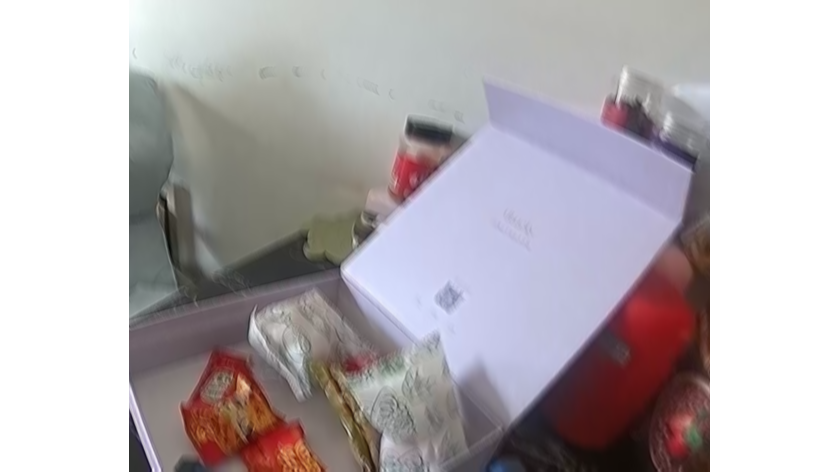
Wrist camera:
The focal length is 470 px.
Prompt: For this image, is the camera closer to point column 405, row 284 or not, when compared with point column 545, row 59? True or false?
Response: true

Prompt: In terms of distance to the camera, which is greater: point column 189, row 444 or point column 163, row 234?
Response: point column 163, row 234

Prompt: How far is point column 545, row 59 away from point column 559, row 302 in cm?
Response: 32.4

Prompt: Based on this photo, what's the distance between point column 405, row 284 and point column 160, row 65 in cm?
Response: 80.3

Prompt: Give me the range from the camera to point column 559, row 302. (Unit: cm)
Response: 34.5

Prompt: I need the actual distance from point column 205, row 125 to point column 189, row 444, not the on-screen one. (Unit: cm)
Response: 70.5

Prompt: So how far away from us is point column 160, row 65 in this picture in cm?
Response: 84.0

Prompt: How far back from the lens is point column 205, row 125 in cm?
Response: 82.8

